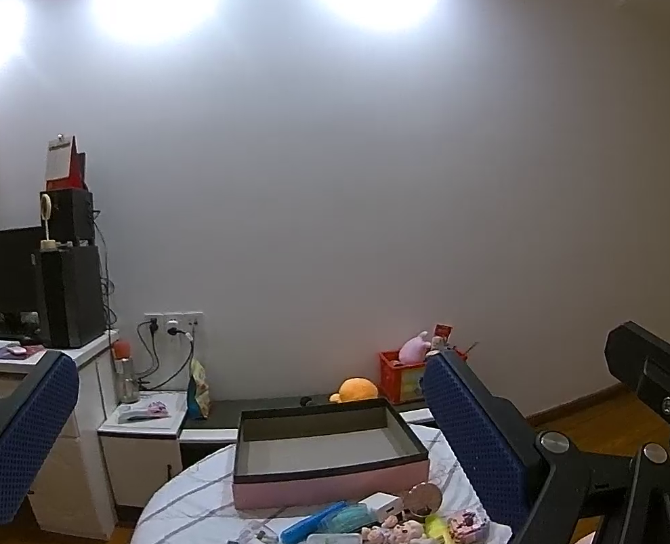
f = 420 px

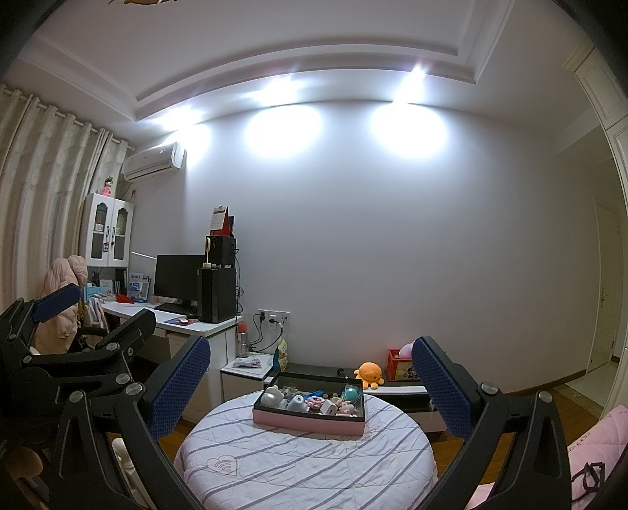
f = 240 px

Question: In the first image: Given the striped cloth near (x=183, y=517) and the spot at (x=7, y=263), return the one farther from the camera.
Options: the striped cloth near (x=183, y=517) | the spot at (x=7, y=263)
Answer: the spot at (x=7, y=263)

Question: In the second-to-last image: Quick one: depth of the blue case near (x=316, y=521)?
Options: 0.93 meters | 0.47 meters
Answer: 0.47 meters

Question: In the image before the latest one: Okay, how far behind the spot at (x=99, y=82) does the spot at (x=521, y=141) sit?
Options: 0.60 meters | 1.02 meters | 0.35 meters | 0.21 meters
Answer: 0.35 meters

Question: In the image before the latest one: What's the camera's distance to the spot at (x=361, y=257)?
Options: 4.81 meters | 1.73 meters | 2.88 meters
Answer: 1.73 meters

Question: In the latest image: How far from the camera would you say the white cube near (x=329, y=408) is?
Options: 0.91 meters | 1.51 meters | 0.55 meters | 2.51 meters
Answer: 0.55 meters

